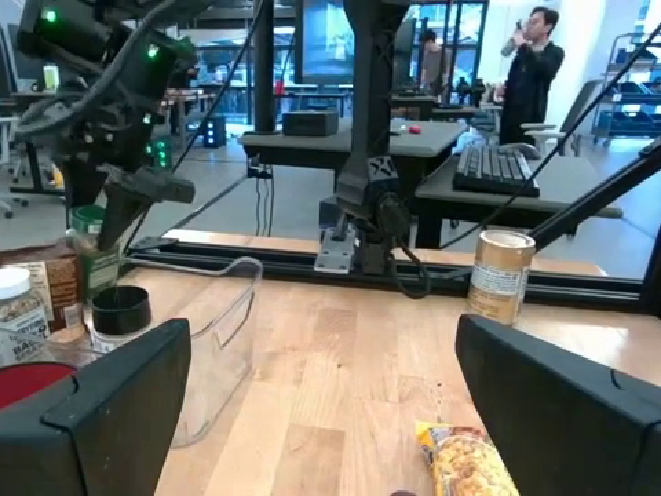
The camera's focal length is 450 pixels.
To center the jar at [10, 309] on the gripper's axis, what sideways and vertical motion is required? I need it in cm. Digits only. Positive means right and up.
[-24.5, -12.2]
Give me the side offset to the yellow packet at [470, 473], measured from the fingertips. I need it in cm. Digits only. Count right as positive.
+11.4
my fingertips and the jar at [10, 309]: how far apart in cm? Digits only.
36.9
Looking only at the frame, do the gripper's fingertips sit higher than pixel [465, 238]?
no
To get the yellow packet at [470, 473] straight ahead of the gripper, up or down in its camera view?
down
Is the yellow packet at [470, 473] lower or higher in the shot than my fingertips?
lower
